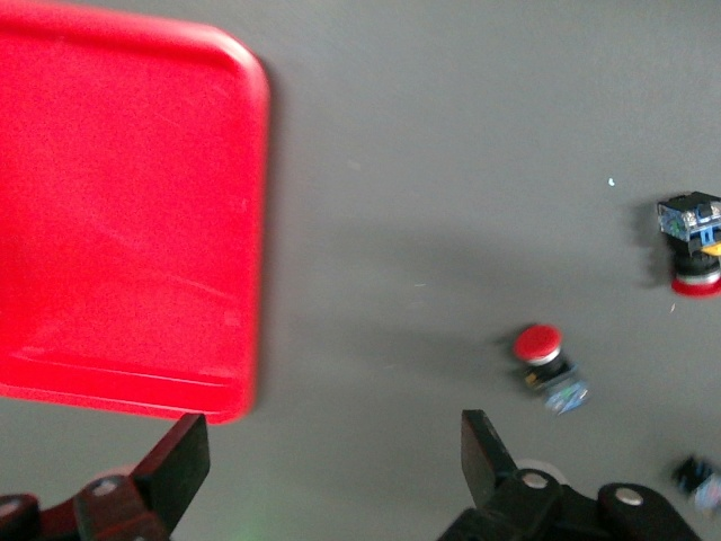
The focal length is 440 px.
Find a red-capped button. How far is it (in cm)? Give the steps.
Position in the image: (539, 340)
Edges: (514, 352), (560, 332)
Size in pixels = √((560 − 514)² + (352 − 332)²) = 50 px
Physical size ≈ 4.5 cm
Distance from the camera = focal length × physical size / size in pixels = 440 × 4.5 / 50 = 39.6 cm
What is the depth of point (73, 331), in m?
0.42
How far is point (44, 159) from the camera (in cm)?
36.3
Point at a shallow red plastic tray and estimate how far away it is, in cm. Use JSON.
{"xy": [133, 115], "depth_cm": 34.8}
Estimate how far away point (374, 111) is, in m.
0.34
